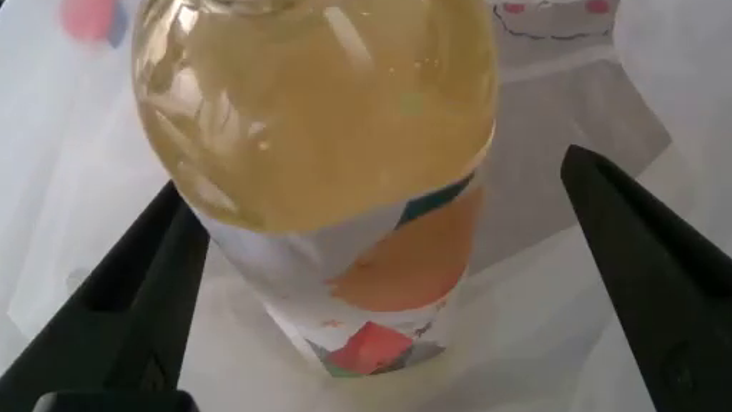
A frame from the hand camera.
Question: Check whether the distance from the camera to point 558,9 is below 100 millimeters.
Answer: No

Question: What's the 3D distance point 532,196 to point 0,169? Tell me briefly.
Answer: Straight line: 188 millimeters.

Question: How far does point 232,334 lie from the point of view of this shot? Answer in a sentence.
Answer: The depth is 160 millimeters.

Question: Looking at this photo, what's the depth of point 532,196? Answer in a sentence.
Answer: That's 201 millimeters.

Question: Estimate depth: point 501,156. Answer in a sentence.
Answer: Its depth is about 213 millimeters.

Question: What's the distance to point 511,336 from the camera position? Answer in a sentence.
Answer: The camera is 165 millimeters from point 511,336.

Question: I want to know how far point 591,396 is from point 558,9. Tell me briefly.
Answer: Just about 186 millimeters.

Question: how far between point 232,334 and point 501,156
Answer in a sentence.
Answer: I'd say 136 millimeters.

